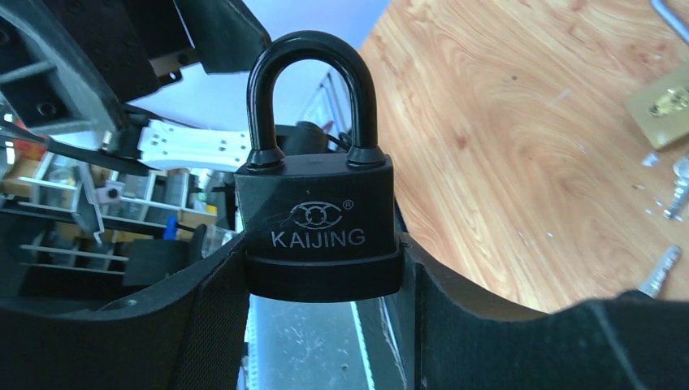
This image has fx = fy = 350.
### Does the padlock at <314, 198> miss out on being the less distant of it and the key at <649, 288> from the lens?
No

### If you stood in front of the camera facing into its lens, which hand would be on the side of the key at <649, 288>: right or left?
Left

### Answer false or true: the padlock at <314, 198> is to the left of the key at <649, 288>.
True

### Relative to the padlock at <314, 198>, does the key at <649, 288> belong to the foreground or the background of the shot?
The background

